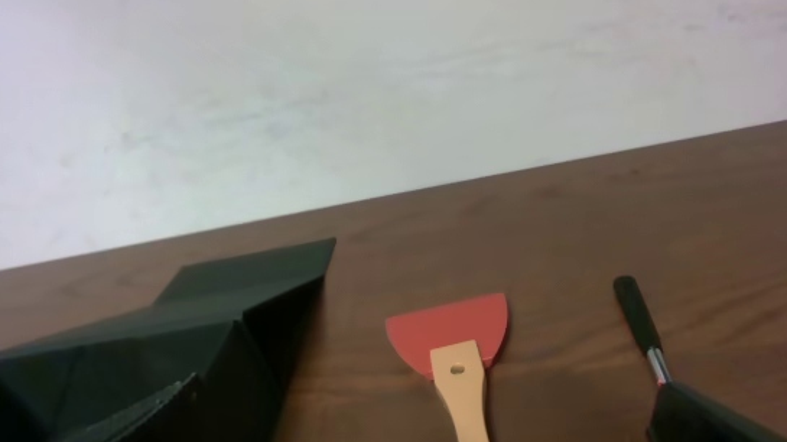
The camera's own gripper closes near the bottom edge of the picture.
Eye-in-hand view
How much approach distance remains between the fingertips and the wooden handle?
18.5 cm.
does the gripper need to shift left to line up with the wooden handle
No.
